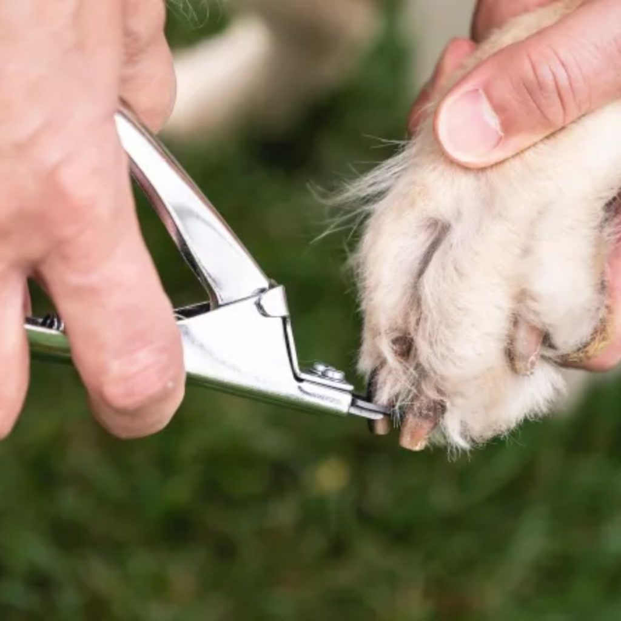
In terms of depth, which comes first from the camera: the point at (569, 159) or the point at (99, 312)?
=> point at (99, 312)
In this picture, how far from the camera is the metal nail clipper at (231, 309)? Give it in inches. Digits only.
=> 12.1
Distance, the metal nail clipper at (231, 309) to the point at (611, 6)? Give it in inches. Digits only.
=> 4.0
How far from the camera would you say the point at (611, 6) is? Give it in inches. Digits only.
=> 13.0
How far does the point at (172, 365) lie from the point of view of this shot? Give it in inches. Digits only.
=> 11.4
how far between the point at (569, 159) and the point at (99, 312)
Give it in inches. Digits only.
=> 4.1
